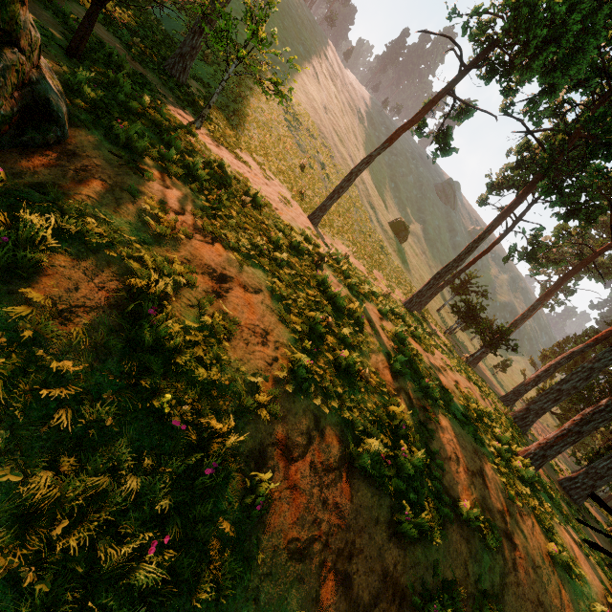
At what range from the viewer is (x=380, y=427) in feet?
21.0

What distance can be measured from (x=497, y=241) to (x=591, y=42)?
591 inches

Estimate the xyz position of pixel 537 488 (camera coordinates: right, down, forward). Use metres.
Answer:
(7.93, 6.23, 10.47)

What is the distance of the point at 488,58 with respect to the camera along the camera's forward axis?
717 inches

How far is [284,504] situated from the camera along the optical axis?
4273 millimetres

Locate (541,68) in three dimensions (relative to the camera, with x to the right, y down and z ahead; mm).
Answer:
(12217, -12316, 15859)

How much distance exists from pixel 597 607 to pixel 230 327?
10808 millimetres

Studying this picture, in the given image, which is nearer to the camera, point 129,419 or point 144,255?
point 129,419

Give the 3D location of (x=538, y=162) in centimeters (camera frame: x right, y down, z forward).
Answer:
(1313, -811, 1725)

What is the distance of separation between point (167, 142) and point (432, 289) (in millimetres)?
19847

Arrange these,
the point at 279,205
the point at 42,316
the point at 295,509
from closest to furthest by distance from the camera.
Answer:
the point at 42,316
the point at 295,509
the point at 279,205

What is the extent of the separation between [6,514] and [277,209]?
11.3 metres

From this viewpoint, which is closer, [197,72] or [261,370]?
[261,370]

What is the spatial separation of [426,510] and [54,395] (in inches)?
249

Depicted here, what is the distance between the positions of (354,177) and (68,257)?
16.9 metres

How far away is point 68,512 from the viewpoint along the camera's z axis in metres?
2.69

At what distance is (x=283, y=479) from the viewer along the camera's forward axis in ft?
14.5

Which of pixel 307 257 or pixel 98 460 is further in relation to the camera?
pixel 307 257

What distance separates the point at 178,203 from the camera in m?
6.20

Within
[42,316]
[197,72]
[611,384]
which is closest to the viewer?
[42,316]

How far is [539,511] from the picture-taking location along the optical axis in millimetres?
8484

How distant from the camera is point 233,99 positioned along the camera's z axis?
69.5 feet

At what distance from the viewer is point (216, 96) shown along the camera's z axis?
11867 mm
